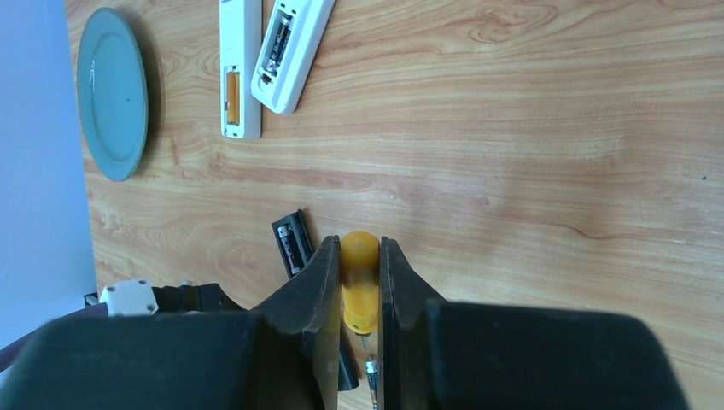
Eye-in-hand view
<question>What's the depth of pixel x=460, y=210 in this frame?
(A) 23 centimetres
(B) 13 centimetres</question>
<answer>(A) 23 centimetres</answer>
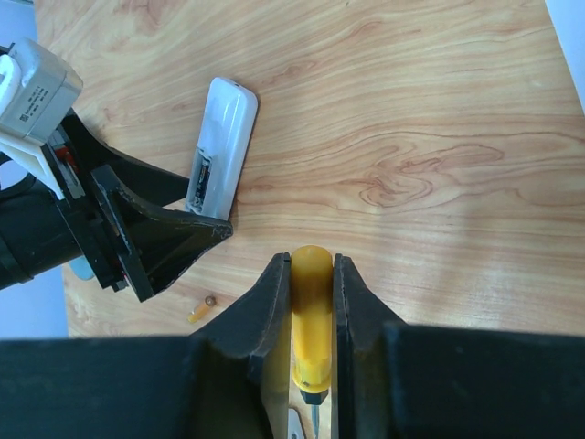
<question>What's the depth of pixel x=374, y=266 in this frame?
(A) 5 centimetres
(B) 8 centimetres
(C) 23 centimetres
(D) 14 centimetres</question>
<answer>(C) 23 centimetres</answer>
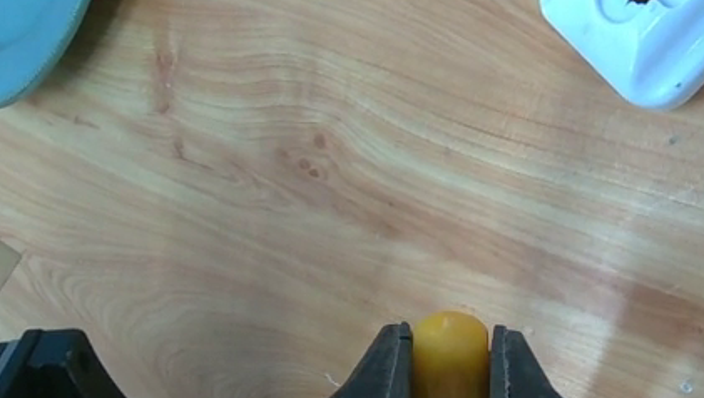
<question>What's the depth of pixel x=10, y=395 in this frame?
(A) 39 centimetres
(B) 22 centimetres
(C) 12 centimetres
(D) 6 centimetres</question>
<answer>(B) 22 centimetres</answer>
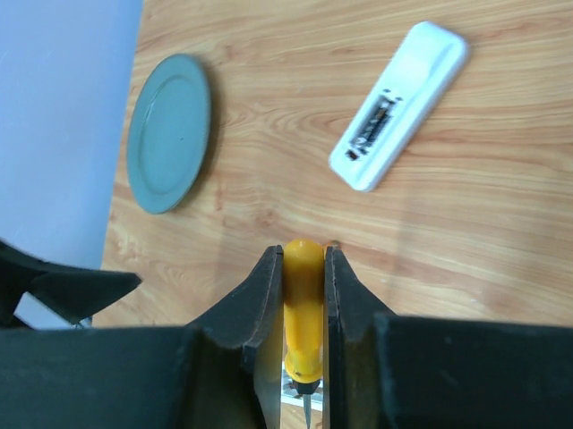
<question>What's the depth of pixel x=437, y=142 in this frame?
(A) 16 centimetres
(B) 5 centimetres
(C) 9 centimetres
(D) 28 centimetres</question>
<answer>(D) 28 centimetres</answer>
